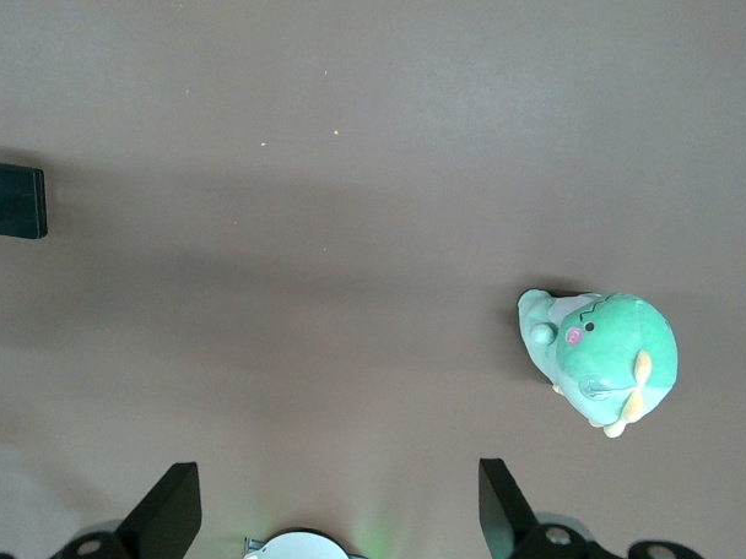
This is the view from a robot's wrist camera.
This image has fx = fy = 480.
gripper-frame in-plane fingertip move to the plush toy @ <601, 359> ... right: 21.4 cm; down: 2.5 cm
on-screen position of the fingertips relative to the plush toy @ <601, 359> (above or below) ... below
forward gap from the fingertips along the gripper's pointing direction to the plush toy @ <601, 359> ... 24.5 cm
